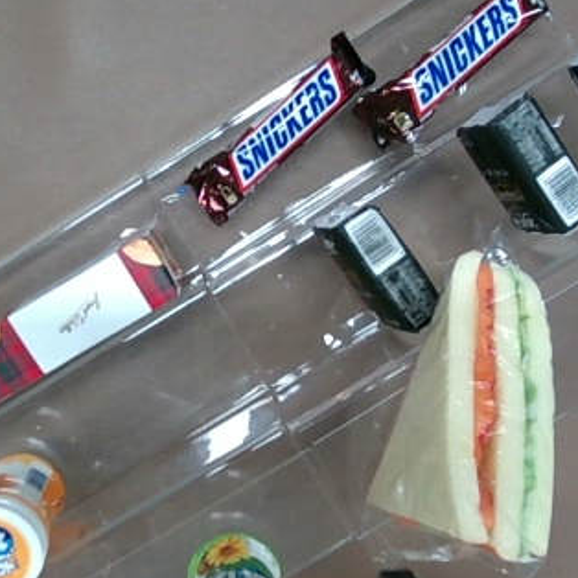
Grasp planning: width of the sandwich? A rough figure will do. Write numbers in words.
seven centimetres
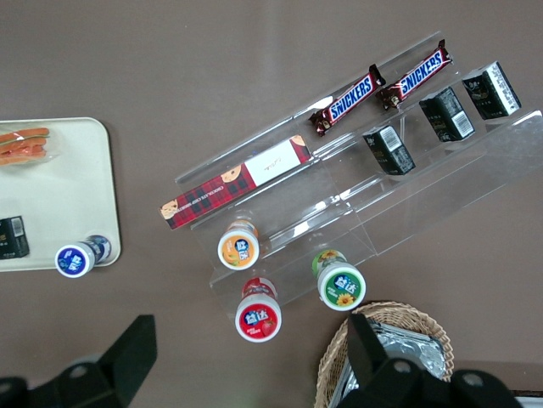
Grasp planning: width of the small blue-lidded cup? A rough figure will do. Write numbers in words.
five centimetres
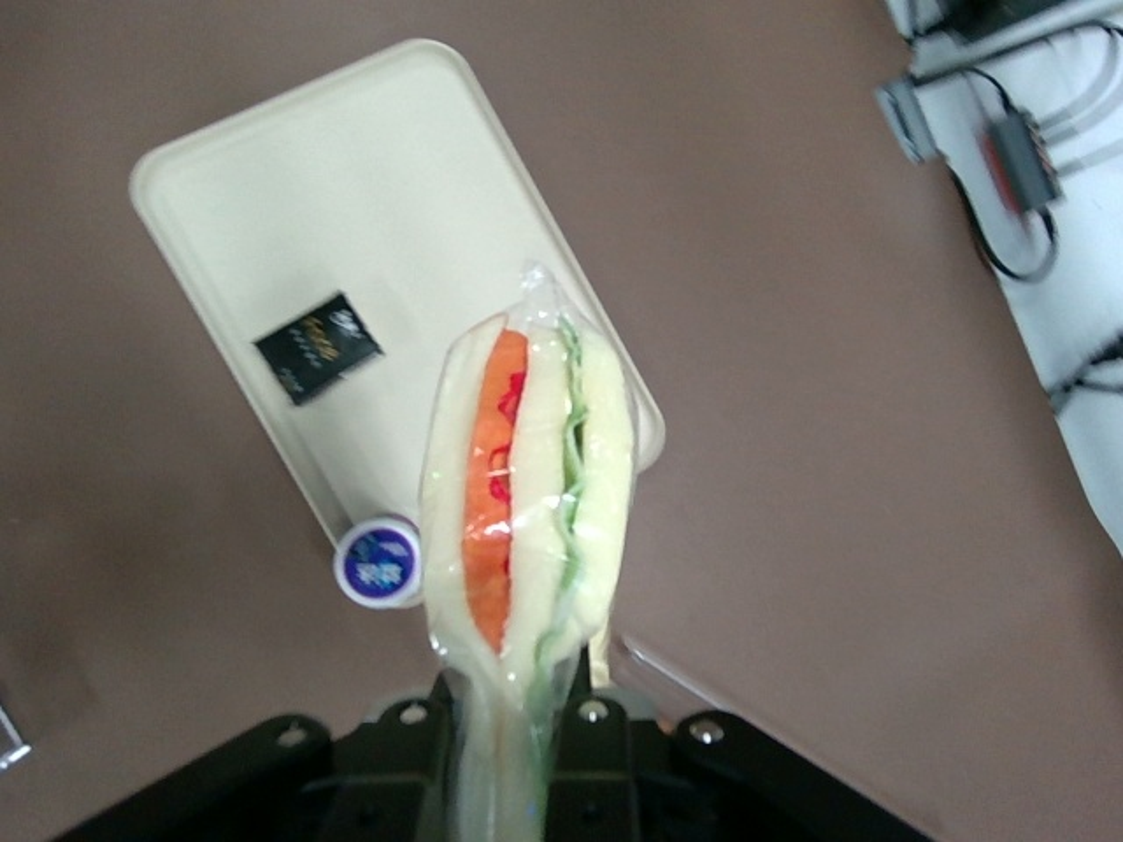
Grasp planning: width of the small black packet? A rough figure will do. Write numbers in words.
seven centimetres
